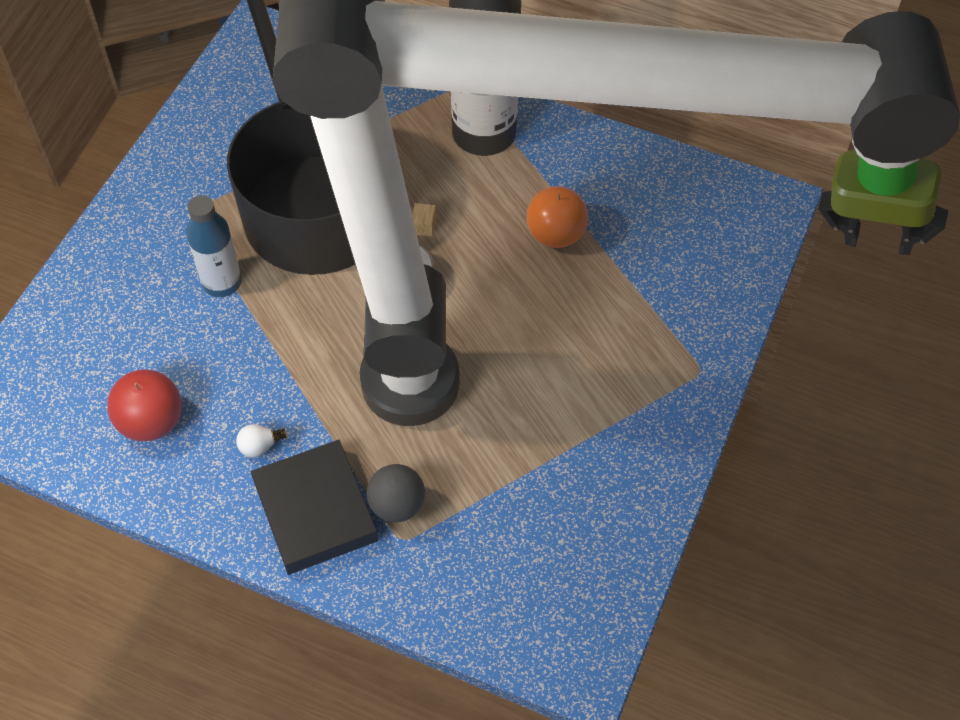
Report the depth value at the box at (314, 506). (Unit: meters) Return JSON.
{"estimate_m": 1.5}

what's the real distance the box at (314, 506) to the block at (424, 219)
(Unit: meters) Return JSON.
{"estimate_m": 0.4}

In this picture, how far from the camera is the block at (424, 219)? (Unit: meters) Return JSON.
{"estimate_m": 1.7}

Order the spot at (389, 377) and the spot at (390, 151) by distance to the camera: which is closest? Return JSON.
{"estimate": "spot at (390, 151)"}

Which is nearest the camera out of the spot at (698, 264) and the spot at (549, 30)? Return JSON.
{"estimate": "spot at (549, 30)"}

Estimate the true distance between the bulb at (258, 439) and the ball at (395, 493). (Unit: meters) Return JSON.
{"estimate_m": 0.2}

